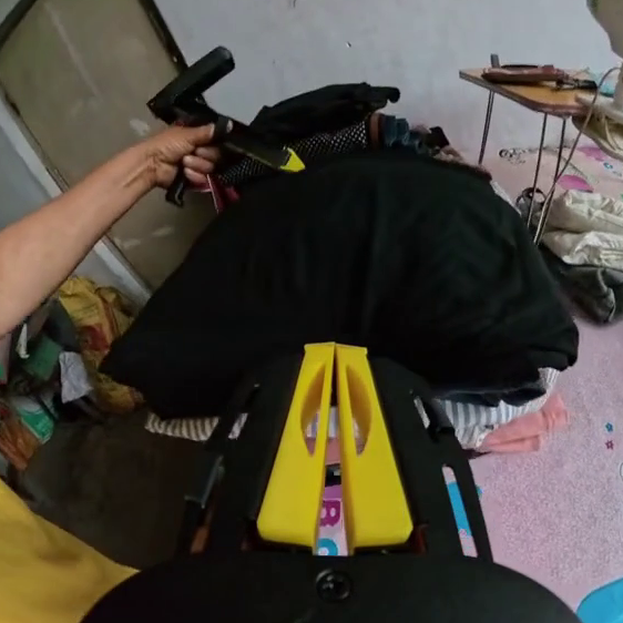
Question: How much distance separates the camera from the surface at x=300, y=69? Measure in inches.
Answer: 35.8 inches

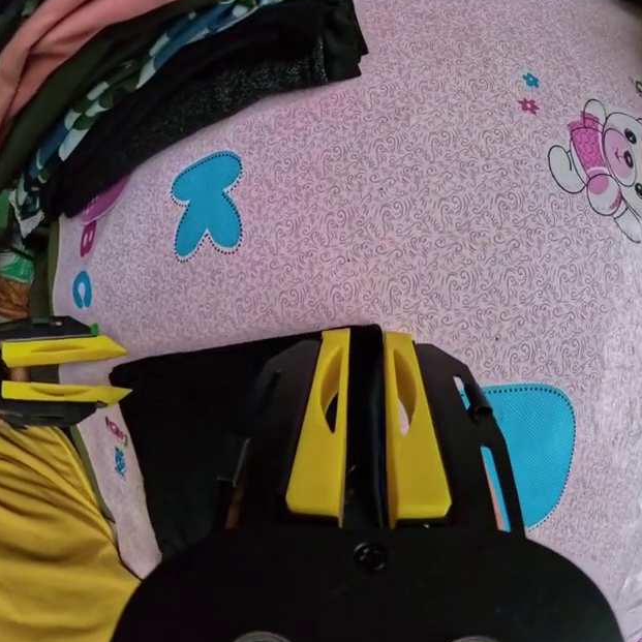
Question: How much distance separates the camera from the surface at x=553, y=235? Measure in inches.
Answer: 4.6 inches

